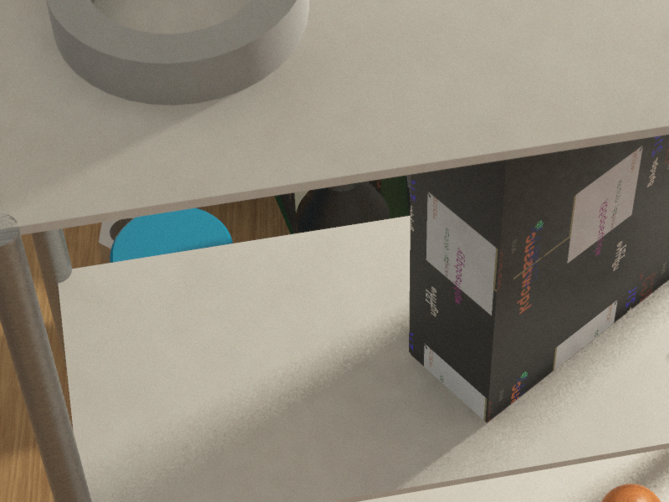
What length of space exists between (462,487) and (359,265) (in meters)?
0.253

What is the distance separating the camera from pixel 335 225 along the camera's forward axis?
112.4cm

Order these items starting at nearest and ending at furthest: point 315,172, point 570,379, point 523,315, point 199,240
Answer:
1. point 315,172
2. point 523,315
3. point 570,379
4. point 199,240

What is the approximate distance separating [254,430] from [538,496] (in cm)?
31.4

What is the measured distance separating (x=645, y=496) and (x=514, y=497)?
9.2cm

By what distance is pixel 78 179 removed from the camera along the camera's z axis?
68.9 centimetres

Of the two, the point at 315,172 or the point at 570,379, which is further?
the point at 570,379

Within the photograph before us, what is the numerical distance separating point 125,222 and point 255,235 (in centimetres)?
9.6

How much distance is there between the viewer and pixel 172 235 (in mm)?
1166

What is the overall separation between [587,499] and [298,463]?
325mm

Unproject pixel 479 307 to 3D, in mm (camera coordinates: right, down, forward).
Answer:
(69, 27, 837)

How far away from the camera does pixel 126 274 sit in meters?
0.970

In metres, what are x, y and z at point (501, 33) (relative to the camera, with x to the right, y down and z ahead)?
(0.069, -0.090, 0.733)

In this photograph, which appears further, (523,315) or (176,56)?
(523,315)

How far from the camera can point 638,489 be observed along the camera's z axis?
111.1cm

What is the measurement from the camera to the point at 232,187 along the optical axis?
684 mm

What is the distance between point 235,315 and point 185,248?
0.710ft

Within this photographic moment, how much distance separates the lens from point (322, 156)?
27.29 inches

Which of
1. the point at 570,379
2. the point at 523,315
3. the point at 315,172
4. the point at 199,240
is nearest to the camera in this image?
the point at 315,172

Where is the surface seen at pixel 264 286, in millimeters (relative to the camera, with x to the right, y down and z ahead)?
(-38, 19, 962)

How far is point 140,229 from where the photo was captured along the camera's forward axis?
3.838ft

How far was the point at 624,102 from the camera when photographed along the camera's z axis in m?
0.707

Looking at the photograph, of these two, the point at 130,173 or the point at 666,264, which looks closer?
the point at 130,173
